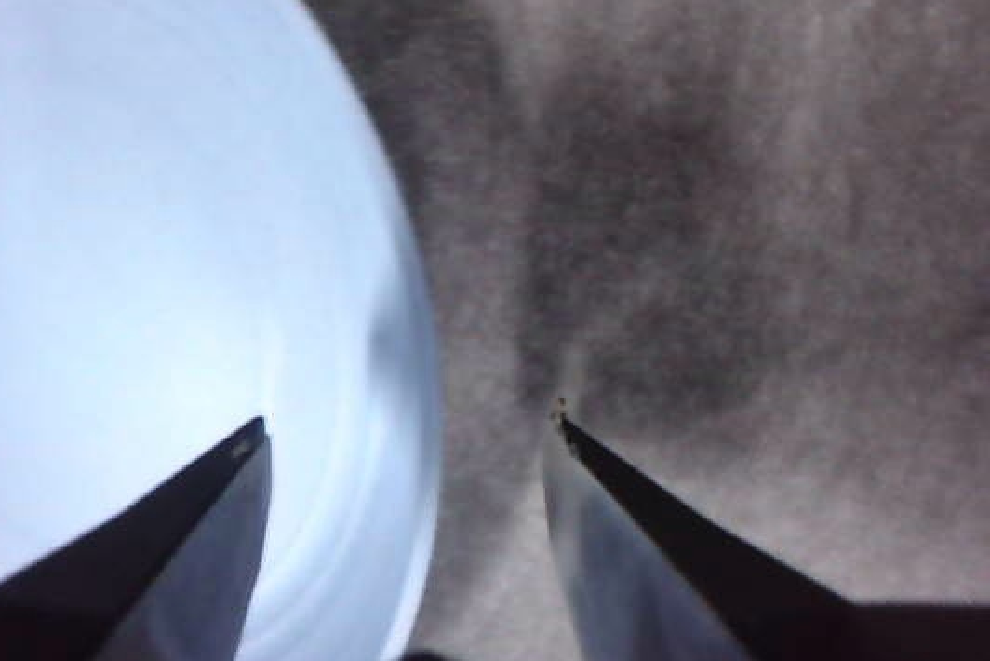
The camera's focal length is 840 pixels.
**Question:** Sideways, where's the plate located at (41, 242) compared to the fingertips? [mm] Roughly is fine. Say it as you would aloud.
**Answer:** seventy-four millimetres left

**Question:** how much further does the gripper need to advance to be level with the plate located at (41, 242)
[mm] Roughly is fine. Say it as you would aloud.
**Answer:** fifty-four millimetres

